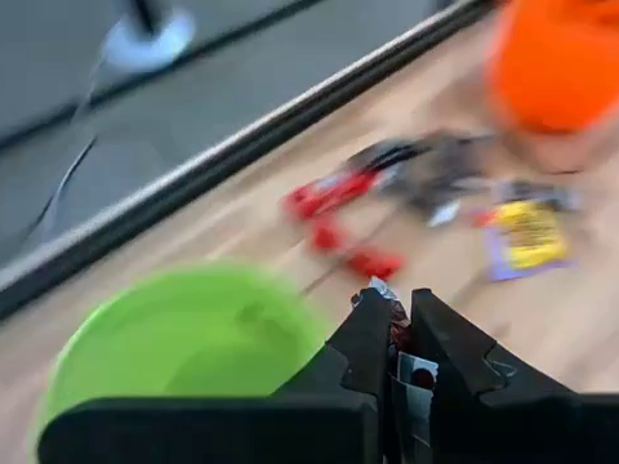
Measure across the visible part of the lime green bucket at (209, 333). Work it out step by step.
Real size ≈ 13.3 cm
Edges: (59, 358), (315, 318)
Size in pixels = √((315 - 59)² + (358 - 318)²) = 259 px
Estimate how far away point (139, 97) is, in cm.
153.0
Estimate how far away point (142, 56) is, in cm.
159.6
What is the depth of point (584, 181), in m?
0.450
